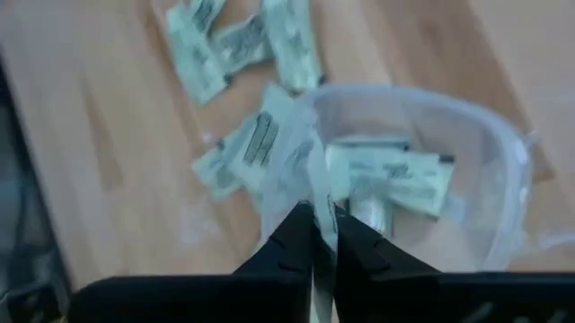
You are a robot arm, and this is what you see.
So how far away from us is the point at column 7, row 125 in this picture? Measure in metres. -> 0.32 m
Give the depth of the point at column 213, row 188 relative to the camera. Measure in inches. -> 8 in
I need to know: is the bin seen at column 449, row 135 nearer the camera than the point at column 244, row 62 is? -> yes
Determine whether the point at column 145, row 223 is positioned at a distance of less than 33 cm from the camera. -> yes
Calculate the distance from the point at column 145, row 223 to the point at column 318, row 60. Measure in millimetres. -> 190 mm
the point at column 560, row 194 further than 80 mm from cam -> yes
